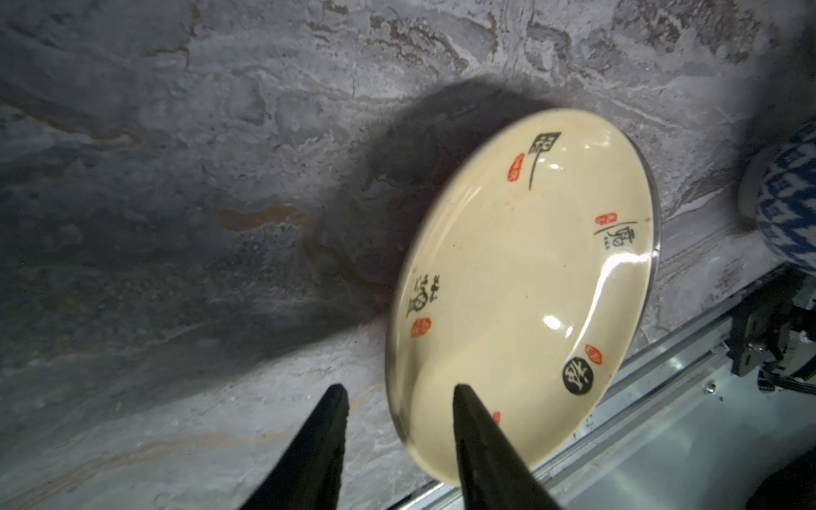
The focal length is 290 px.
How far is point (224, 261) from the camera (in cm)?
10.4
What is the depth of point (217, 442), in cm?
11.9
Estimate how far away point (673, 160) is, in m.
0.17
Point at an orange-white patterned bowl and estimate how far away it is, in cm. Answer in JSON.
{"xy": [525, 280], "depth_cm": 13.9}
